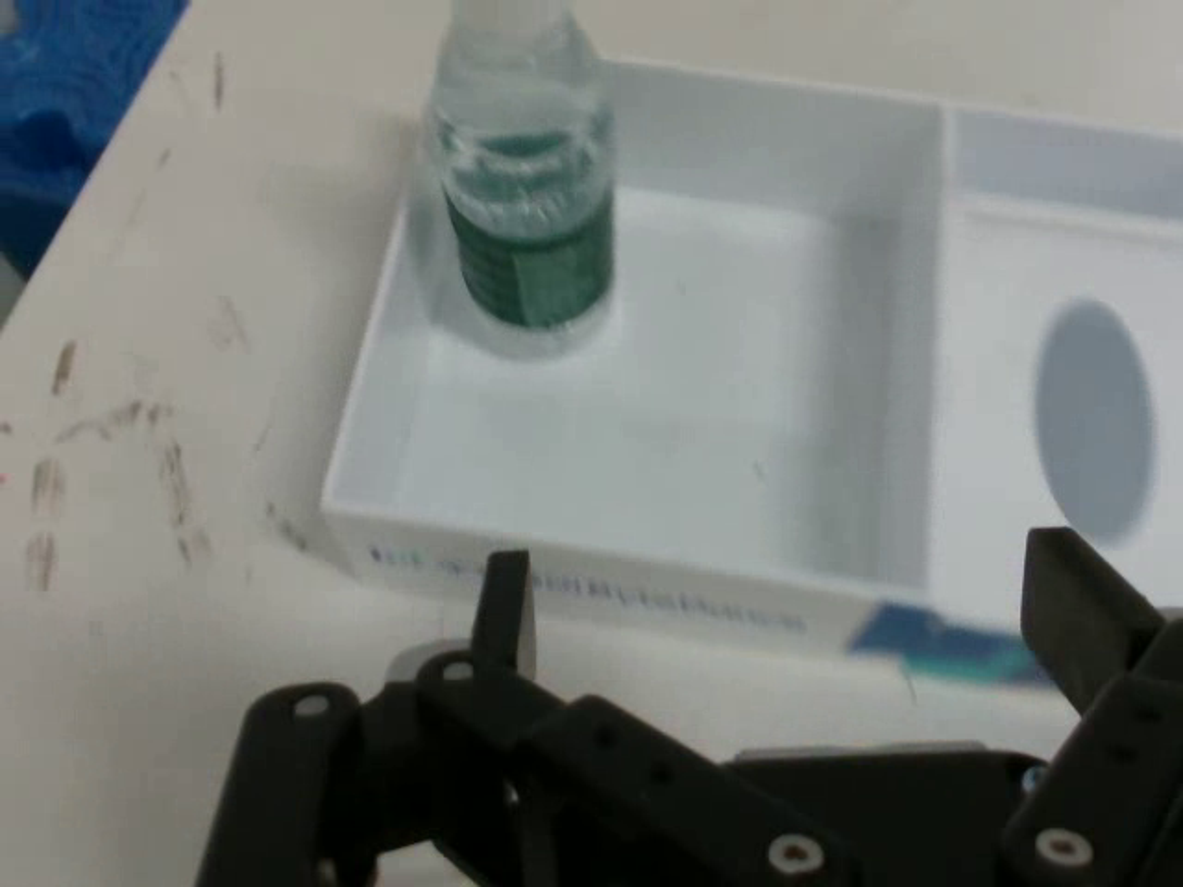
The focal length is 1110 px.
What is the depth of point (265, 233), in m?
0.489
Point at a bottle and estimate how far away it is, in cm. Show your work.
Pixel: (524, 133)
Edges: (440, 175), (612, 175)
Apparent size = 612 - 440 = 172 px
Actual size ≈ 5.6 cm
Distance from the camera = focal length * actual size / apparent size = 1110 * 5.6 / 172 = 36.1 cm
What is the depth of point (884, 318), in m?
0.473
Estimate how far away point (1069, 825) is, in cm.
9.8
